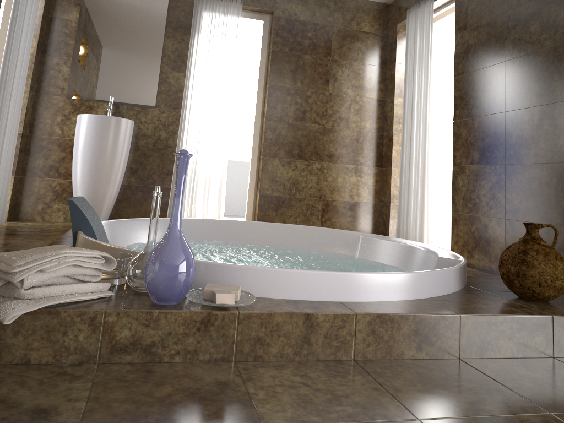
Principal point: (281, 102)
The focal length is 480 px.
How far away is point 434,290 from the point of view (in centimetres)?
163

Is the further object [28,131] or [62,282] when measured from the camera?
[28,131]

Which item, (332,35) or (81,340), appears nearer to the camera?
(81,340)

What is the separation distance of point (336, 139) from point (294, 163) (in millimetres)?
498

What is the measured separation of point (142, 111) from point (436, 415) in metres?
3.76

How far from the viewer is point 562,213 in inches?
106

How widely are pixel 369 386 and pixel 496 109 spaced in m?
2.63

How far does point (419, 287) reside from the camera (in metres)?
1.59

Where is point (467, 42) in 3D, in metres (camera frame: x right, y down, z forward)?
(1.46, -0.47, 3.76)

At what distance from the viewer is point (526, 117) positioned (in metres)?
3.05

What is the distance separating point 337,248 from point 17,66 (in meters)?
2.58

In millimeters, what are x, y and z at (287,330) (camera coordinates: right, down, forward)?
(14, 612, 1277)

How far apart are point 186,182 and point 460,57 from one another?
259 centimetres

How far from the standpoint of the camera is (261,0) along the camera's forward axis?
190 inches

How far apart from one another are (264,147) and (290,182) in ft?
1.39

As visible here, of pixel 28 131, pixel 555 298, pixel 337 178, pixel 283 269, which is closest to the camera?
pixel 283 269

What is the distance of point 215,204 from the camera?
174 inches

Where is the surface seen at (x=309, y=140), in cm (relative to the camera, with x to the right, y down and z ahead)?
(27, 38, 474)

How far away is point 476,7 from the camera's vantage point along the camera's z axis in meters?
3.70

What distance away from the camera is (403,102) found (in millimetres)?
4539

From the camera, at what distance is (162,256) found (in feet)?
4.10

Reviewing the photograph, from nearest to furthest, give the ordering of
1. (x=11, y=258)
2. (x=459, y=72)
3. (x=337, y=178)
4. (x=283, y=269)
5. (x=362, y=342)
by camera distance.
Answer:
(x=11, y=258) < (x=362, y=342) < (x=283, y=269) < (x=459, y=72) < (x=337, y=178)

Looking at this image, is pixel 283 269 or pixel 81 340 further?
pixel 283 269
